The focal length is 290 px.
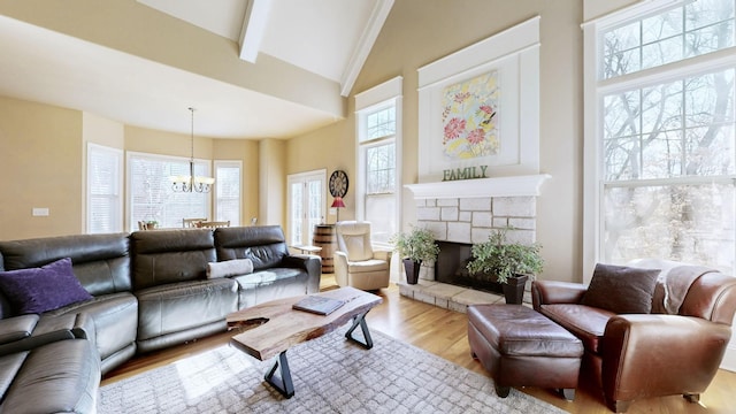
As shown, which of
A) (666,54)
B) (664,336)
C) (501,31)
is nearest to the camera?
(664,336)

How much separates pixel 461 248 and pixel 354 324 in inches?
77.4

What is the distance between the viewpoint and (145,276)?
8.82 feet

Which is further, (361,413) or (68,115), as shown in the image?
(68,115)

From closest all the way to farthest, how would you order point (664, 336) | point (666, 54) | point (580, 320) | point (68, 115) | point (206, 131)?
point (664, 336) < point (580, 320) < point (666, 54) < point (68, 115) < point (206, 131)

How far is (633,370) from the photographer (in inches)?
65.0

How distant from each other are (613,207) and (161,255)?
4.32m

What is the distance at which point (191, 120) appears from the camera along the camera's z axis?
216 inches

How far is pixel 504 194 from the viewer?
3354mm

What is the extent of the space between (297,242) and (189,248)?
3855mm

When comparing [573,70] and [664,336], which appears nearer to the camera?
[664,336]

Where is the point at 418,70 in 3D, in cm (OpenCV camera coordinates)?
(73, -198, 427)

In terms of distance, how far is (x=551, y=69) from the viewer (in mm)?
3043

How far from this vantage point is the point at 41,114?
4504 millimetres

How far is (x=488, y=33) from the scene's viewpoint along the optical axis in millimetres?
3535

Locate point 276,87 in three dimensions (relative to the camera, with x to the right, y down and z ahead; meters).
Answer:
(-1.38, -1.80, 4.45)

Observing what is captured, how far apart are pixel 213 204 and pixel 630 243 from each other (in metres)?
7.31

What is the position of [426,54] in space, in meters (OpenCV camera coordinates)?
(0.83, -2.18, 4.20)

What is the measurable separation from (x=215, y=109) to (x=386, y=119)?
9.47 ft

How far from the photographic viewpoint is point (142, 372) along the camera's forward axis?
2100mm

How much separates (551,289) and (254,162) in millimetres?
6568

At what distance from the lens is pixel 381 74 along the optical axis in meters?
4.83

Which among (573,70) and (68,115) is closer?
(573,70)
